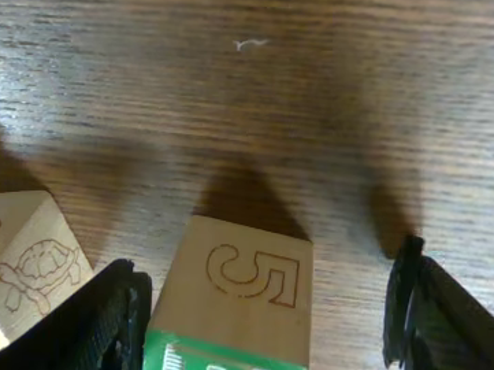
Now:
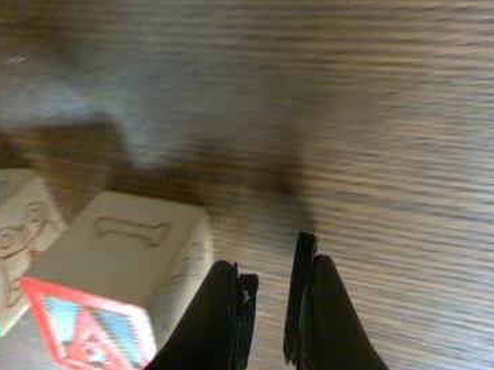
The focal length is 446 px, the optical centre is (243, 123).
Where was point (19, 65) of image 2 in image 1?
[250, 49]
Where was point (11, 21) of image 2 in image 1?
out of view
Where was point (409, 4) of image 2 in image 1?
out of view
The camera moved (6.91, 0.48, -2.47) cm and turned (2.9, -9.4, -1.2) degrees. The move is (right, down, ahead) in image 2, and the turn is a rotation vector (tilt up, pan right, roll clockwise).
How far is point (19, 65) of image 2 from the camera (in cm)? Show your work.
In image 1: (250, 49)
Lens distortion: small
Corrected for the turn = (250, 49) rotated by (-2.9, 9.4, 1.2) degrees = (325, 72)
Parallax in x = 325 − 19 = 306 px
Pixels from centre = 325 − 243 = 82 px
Depth = (focal length × move right − pixels from centre × move ahead) ÷ parallax = (446 × 6.91 − 82 × (-2.47)) ÷ 306 = (3081.86 − (-202.54)) ÷ 306 = 3284.4 ÷ 306 = 10.7 cm
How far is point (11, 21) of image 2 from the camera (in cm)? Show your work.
In image 1: out of view, so can't triangulate
Estimated depth ≈ 10.1 cm
